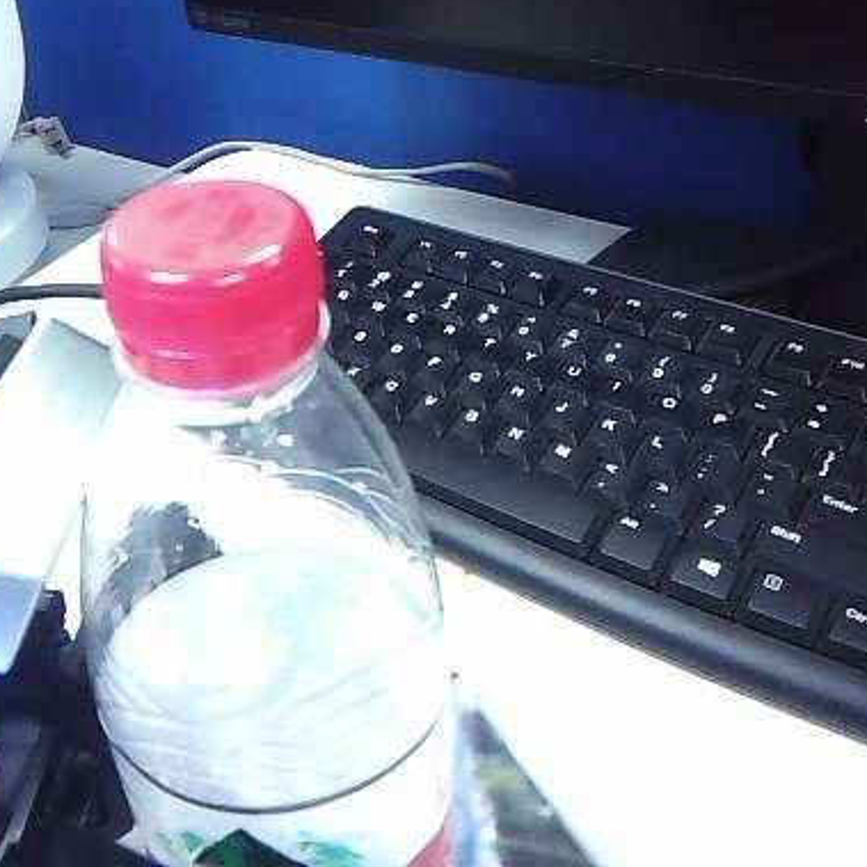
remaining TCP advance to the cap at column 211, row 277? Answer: The cap at column 211, row 277: 0.07 m.
